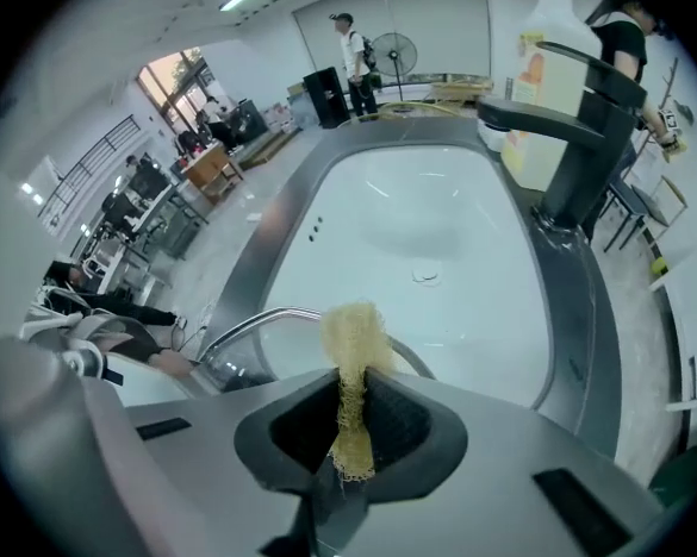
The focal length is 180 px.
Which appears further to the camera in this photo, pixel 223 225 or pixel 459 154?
pixel 223 225

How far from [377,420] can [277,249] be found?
23.9 cm

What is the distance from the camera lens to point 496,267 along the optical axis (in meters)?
0.151

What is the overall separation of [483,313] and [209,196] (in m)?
3.762

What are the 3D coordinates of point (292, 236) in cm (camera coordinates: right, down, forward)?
(-8.3, -6.3, 25.8)

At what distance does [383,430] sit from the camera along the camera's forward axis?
0.075 m

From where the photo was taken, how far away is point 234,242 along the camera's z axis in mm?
1890

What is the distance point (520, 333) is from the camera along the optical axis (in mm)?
113

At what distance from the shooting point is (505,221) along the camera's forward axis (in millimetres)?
168

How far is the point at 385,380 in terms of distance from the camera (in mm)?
81

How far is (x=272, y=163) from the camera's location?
110.39 inches

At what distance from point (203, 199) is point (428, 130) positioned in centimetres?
363.5

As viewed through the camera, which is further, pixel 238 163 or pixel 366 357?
pixel 238 163

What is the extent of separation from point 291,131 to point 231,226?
3029 mm

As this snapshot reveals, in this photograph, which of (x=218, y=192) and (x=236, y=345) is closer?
(x=236, y=345)

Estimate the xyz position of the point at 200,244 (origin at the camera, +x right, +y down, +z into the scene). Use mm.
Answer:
(-2084, -484, 2125)

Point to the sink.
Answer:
[453,267]

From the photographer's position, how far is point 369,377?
3.43 inches
